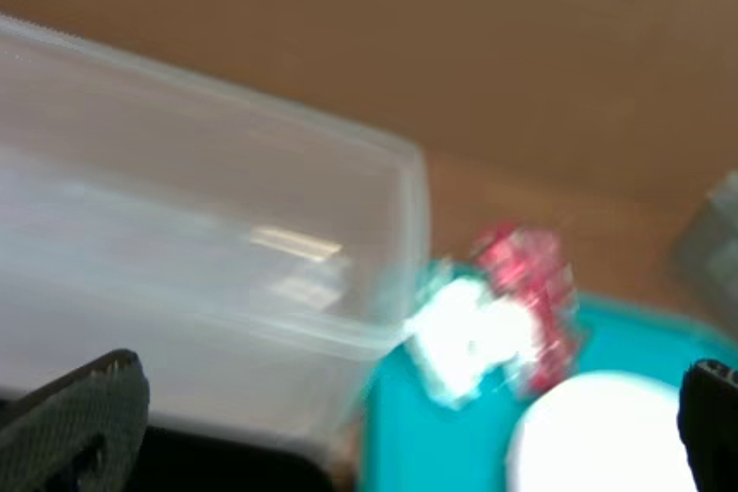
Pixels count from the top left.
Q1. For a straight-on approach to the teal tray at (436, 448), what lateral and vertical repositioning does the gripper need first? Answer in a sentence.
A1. 0.011 m to the right and 0.183 m down should do it.

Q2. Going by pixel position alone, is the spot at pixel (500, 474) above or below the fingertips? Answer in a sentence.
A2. The spot at pixel (500, 474) appears below the fingertips in the photo.

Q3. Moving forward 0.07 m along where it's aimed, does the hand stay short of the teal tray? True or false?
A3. True.

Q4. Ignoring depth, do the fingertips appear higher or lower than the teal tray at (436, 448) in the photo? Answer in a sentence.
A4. In the photo, the fingertips appear higher than the teal tray at (436, 448).

